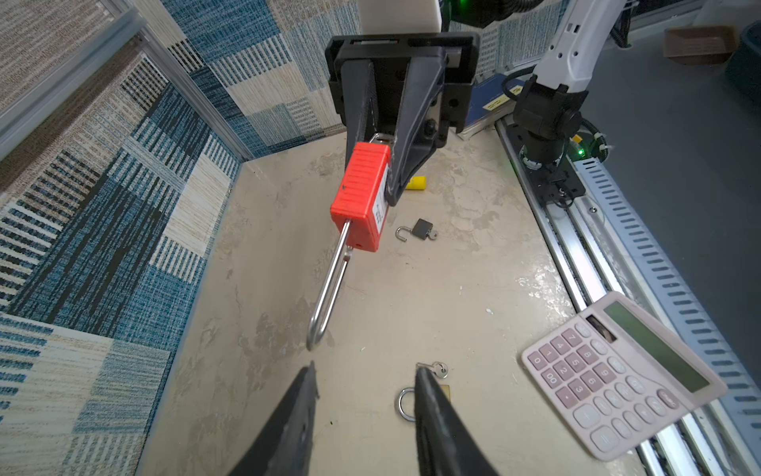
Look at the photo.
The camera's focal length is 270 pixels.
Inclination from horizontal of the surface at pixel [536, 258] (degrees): 0°
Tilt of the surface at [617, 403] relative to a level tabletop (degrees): 10°
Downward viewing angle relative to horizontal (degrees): 55°
